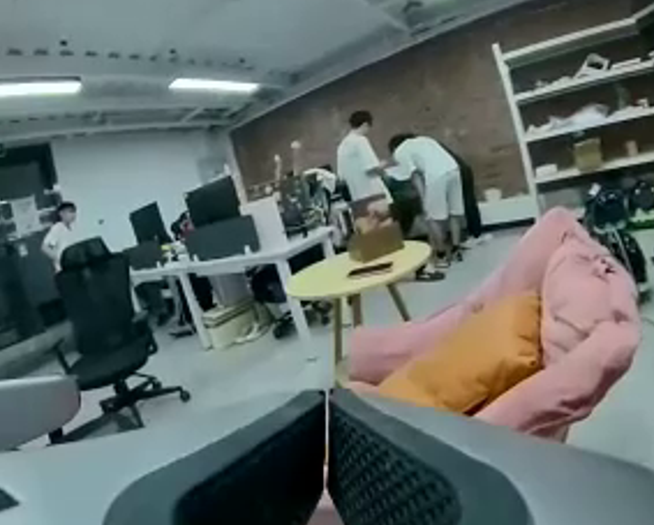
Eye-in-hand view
Depth of the orange pillow at pixel (x=479, y=359) from the viewer?
0.46 m

In terms of distance to the camera, which is greater: the spot at pixel (x=139, y=359) or the spot at pixel (x=77, y=144)?
the spot at pixel (x=77, y=144)

I'm wondering how far the spot at pixel (x=19, y=52) is from the orange pillow at pixel (x=479, y=359).
3.58 m

Estimate the camera's range to the spot at pixel (x=236, y=281).
2.88 m

How distant is the spot at pixel (x=139, y=359) from the spot at pixel (x=615, y=58)?
4.70 m

Distance from camera: which is greater, the spot at pixel (x=19, y=52) or the spot at pixel (x=91, y=218)?
the spot at pixel (x=91, y=218)

